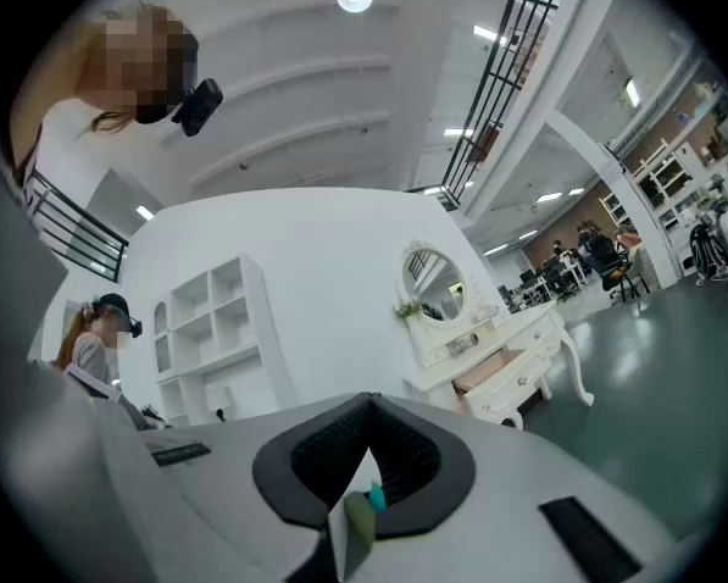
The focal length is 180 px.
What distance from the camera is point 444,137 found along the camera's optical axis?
3.890 metres

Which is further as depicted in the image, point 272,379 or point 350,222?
point 350,222

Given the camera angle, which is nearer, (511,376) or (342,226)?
(511,376)

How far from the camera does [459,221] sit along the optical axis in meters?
3.327

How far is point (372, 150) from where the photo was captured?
415.5cm

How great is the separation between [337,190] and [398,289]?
3.560 feet

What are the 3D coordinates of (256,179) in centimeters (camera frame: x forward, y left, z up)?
(386.5, 268.4, 277.8)

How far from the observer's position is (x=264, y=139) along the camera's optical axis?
10.532ft

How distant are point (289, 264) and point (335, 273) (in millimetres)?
366

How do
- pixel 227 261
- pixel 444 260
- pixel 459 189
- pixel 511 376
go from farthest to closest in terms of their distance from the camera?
pixel 459 189, pixel 444 260, pixel 227 261, pixel 511 376

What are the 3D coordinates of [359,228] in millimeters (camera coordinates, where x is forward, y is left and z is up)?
(1414, 41, 496)

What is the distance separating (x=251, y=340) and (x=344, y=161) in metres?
4.856

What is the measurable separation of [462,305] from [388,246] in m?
0.697

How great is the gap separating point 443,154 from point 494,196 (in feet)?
9.725

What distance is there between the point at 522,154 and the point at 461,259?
214.2cm

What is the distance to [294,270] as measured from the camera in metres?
1.304

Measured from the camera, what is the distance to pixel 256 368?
104.8cm

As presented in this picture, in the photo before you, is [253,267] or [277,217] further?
[277,217]

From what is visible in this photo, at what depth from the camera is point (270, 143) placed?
129.22 inches

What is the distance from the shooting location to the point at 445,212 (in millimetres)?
1491

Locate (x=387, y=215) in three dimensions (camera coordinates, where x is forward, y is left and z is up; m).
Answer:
(1.461, -0.188, 0.635)

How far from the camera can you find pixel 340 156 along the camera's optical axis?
4.104 m

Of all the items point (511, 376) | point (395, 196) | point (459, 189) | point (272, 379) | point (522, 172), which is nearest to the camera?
point (511, 376)
